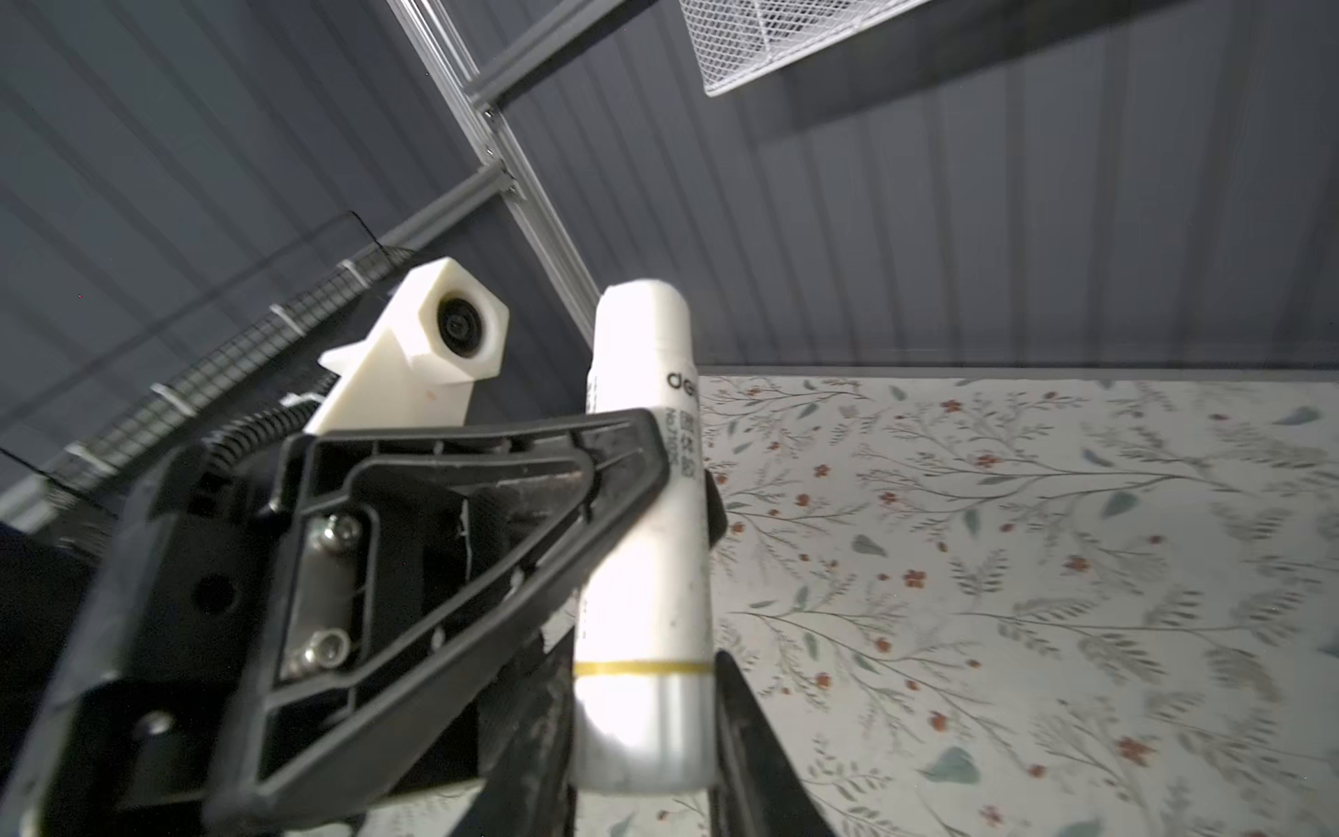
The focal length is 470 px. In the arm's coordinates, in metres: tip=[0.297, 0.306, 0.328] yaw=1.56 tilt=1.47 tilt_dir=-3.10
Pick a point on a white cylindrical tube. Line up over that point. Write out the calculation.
White cylindrical tube: pixel (646, 593)
Going straight down, the gripper lands at: (640, 676)
Gap right in the image ≈ 0.013 m
Gap up in the image ≈ -0.002 m
Image right, in the arm's axes = (cos(yaw), sin(yaw)) = (cos(1.56), sin(1.56)) = (0.011, 1.000)
Image up, in the arm's axes = (-sin(yaw), cos(yaw)) = (-1.000, 0.011)
Move = gap right * image right + gap up * image up = 0.013 * (0.011, 1.000) + (-0.002) * (-1.000, 0.011) = (0.002, 0.013) m
Target = tip + move = (0.297, 0.306) + (0.002, 0.013) = (0.299, 0.319) m
Length of the move = sqrt(0.002^2 + 0.013^2) = 0.013 m
Lined up to begin with (within 0.02 m)? 0.013 < 0.02, so yes
